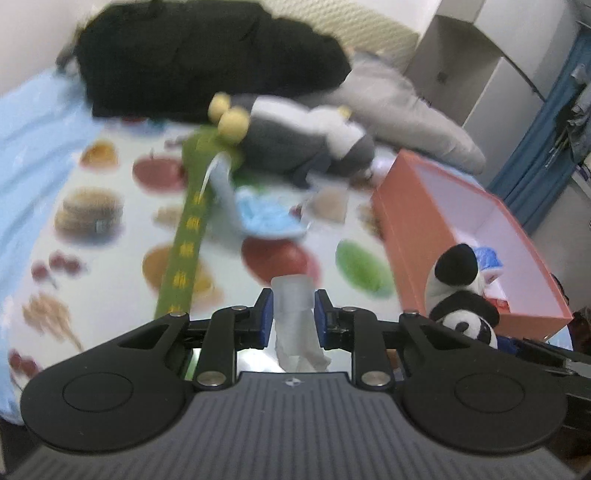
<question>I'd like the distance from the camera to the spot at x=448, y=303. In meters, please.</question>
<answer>0.182 meters</answer>
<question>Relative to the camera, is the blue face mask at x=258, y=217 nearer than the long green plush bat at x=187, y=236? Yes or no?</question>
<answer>no</answer>
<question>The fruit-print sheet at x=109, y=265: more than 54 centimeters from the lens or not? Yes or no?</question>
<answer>no</answer>
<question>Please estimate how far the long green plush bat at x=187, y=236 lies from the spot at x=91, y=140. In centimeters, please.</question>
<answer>31.4 centimeters</answer>
